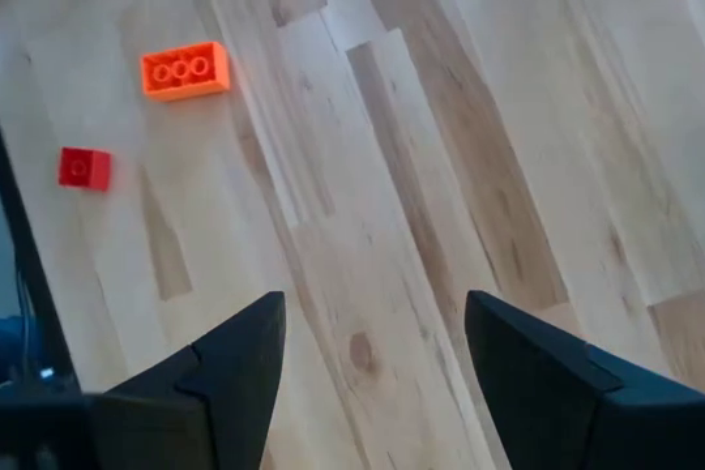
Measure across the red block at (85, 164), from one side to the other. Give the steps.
Actual span ≈ 3.1 cm
Edge pixels: (82, 187), (87, 149)
Span in pixels = √((87 - 82)² + (187 - 149)²) = 38 px
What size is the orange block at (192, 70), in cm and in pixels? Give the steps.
Actual span ≈ 6.9 cm
Edge pixels: (142, 79), (227, 65)
Span in pixels = √((227 - 142)² + (79 - 65)²) = 86 px
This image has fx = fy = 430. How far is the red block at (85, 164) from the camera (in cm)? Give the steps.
Distance from the camera = focal length · actual span / span in pixels = 430 · 3.1 / 38 = 35.1 cm
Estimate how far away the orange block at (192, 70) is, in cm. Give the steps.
Distance from the camera = focal length · actual span / span in pixels = 430 · 6.9 / 86 = 34.5 cm
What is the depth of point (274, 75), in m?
0.34
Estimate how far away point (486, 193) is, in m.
0.31
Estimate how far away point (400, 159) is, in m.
0.32
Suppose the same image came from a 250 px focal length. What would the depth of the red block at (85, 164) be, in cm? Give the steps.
Distance from the camera = focal length · actual span / span in pixels = 250 · 3.1 / 38 = 20.4 cm
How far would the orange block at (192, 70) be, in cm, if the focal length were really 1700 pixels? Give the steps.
Distance from the camera = focal length · actual span / span in pixels = 1700 · 6.9 / 86 = 136.4 cm
